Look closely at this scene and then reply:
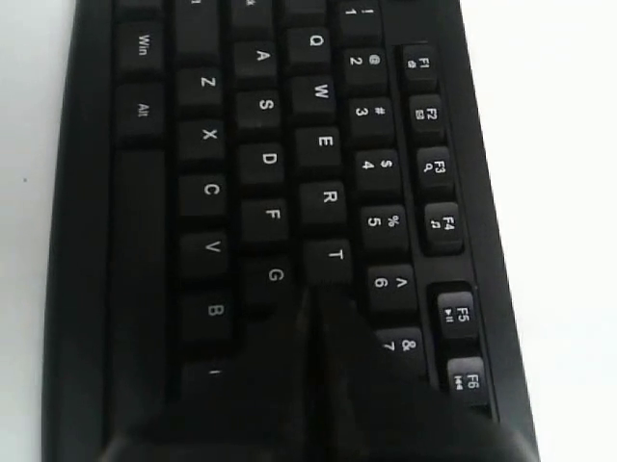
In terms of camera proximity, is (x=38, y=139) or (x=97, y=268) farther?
(x=38, y=139)

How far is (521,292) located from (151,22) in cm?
15.8

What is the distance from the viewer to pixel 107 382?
5.40 inches

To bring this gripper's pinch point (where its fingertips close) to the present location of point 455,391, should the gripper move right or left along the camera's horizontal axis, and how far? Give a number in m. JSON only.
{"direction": "right", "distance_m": 0.041}

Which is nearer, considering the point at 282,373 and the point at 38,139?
the point at 282,373

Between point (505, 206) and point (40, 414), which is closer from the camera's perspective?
point (40, 414)

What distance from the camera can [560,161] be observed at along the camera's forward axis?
17.9 centimetres

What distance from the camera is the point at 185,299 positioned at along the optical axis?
14.2cm

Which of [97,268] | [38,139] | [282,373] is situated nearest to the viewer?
[282,373]

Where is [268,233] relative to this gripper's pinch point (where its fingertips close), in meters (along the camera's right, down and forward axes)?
(-0.014, -0.027, 0.028)

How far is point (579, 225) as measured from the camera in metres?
0.174

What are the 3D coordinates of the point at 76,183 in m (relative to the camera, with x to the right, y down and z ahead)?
(-0.074, -0.009, 0.153)

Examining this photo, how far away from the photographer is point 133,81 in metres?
0.160

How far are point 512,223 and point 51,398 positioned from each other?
0.160m

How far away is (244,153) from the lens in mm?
154

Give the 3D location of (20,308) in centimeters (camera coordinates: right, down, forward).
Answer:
(-9.4, 3.2, 15.7)

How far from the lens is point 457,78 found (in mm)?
166

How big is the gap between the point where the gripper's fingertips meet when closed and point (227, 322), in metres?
0.033

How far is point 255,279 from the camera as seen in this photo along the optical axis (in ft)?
0.473

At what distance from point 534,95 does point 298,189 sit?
4.08 inches

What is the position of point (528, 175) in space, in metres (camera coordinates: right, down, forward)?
(0.082, -0.013, 0.177)

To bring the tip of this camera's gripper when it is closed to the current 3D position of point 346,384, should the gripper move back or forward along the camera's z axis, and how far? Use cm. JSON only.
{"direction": "back", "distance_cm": 4.9}

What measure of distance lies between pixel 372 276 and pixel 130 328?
73mm

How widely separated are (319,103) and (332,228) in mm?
43

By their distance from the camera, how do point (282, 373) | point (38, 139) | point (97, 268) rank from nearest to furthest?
point (282, 373), point (97, 268), point (38, 139)

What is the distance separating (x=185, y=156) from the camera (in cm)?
15.2
